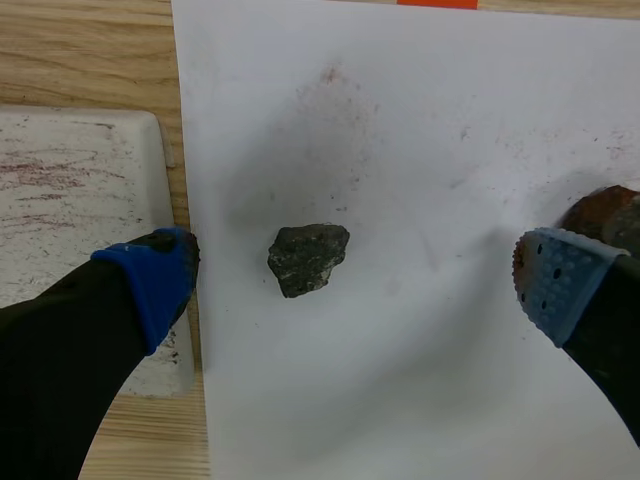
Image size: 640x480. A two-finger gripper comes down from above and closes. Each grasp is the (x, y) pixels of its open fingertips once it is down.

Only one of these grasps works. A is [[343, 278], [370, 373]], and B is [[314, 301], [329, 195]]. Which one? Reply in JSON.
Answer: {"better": "B", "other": "misses"}

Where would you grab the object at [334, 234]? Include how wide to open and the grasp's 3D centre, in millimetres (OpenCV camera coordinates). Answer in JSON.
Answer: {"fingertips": [[292, 187], [334, 301]], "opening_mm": 41, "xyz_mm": [-3, 0, 122]}

